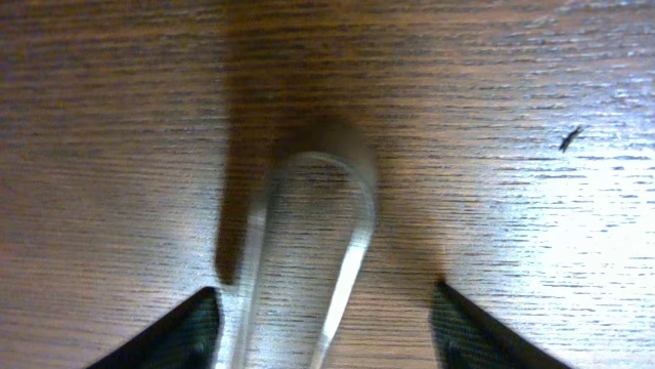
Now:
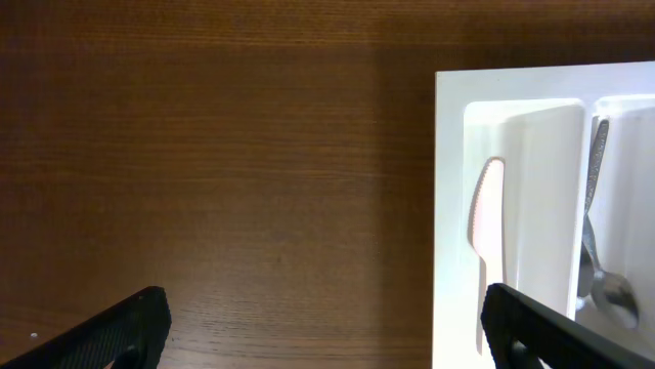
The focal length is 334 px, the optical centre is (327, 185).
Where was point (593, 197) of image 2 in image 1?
out of view
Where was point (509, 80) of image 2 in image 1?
out of view
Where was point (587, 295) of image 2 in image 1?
out of view
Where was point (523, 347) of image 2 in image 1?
on the gripper
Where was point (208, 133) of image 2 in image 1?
out of view
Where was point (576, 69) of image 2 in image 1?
out of view
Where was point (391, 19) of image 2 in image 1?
out of view
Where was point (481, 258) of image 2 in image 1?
out of view
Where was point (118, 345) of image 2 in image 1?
on the gripper
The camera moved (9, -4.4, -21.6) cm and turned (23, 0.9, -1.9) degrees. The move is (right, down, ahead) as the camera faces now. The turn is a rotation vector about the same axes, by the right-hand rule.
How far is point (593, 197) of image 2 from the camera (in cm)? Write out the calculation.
Match in image 1: out of view, so can't triangulate
Depth ≈ 26.1 cm
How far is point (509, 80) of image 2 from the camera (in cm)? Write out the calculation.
Match in image 1: out of view, so can't triangulate
Depth ≈ 20.4 cm
